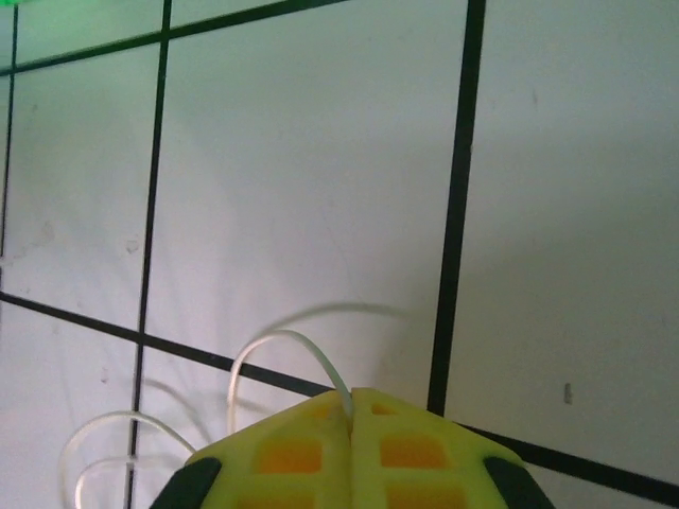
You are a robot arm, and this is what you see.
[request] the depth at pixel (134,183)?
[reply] The depth is 14.2 centimetres.
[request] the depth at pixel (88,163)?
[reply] The depth is 15.5 centimetres.
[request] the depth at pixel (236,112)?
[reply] The depth is 12.0 centimetres.
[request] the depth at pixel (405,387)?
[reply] The depth is 9.5 centimetres.
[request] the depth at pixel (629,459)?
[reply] The depth is 7.4 centimetres.
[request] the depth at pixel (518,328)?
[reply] The depth is 8.4 centimetres.
